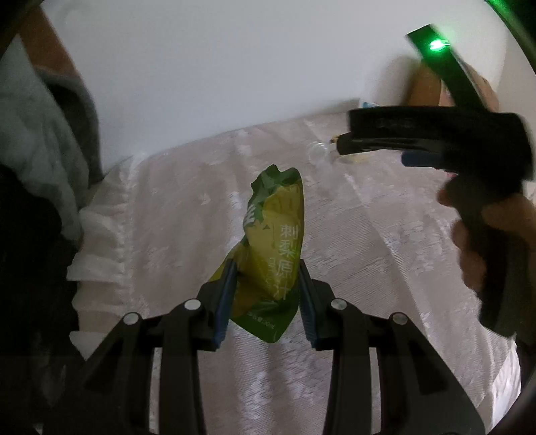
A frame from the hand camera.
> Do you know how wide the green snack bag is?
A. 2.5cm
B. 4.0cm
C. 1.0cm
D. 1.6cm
B
